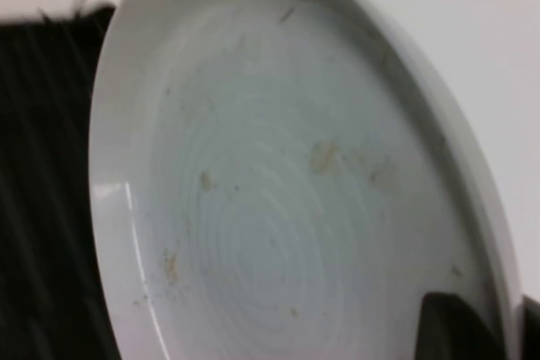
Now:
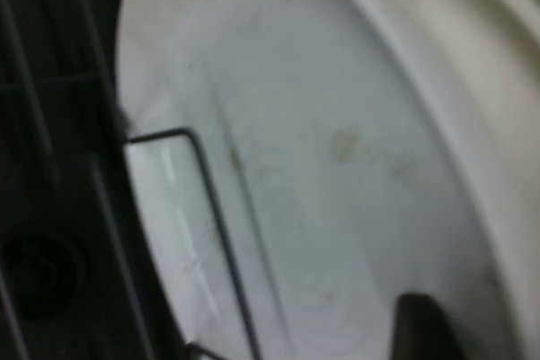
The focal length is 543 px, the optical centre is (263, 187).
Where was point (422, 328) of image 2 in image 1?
on the gripper
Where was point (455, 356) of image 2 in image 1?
on the gripper
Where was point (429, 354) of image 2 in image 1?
on the gripper
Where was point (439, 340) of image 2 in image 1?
on the gripper
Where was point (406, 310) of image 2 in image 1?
on the gripper
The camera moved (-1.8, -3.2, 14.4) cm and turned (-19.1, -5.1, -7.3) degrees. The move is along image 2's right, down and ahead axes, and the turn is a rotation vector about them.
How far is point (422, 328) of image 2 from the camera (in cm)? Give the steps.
Match in image 1: it moves with the camera, so can't triangulate
Depth by eye ≈ 9.7 cm
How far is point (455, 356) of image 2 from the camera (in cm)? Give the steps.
Match in image 1: it moves with the camera, so can't triangulate
Depth by eye ≈ 8.8 cm
